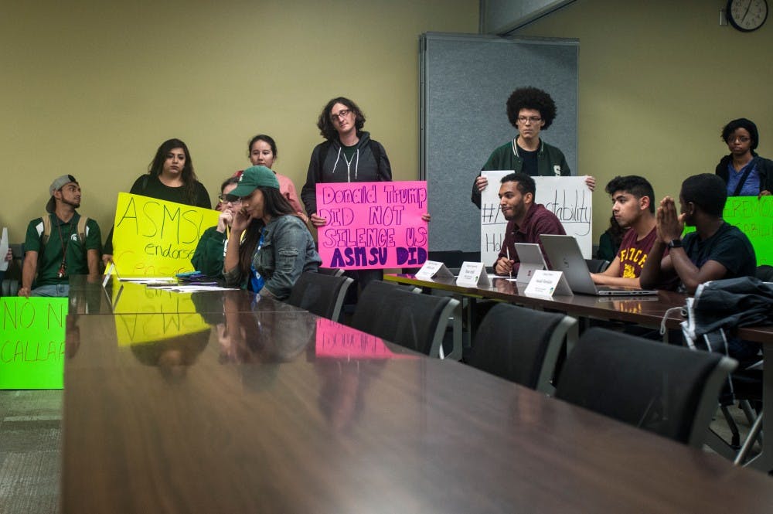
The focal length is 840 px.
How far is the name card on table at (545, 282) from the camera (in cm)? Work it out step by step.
Opposite edges: (523, 290), (573, 293)
Real size ≈ 20.4 cm
Size in the image = sqrt((573 - 523)^2 + (293 - 290)^2) = 50 px
Distance = focal length * real size / size in the image = 840 * 20.4 / 50 = 342.7 cm
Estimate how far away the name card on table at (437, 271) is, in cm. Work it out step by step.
Opposite edges: (414, 276), (454, 276)
Real size ≈ 22.3 cm
Size in the image = 454 - 414 = 40 px
Distance = focal length * real size / size in the image = 840 * 22.3 / 40 = 468.3 cm
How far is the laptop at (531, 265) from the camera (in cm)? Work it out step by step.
Opposite edges: (526, 243), (526, 283)
Real size ≈ 19.5 cm
Size in the image = 283 - 243 = 40 px
Distance = focal length * real size / size in the image = 840 * 19.5 / 40 = 409.5 cm
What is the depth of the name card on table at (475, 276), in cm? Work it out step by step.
Opposite edges: (455, 281), (490, 282)
Real size ≈ 17.0 cm
Size in the image = sqrt((490 - 455)^2 + (282 - 281)^2) = 35 px
Distance = focal length * real size / size in the image = 840 * 17.0 / 35 = 408.0 cm
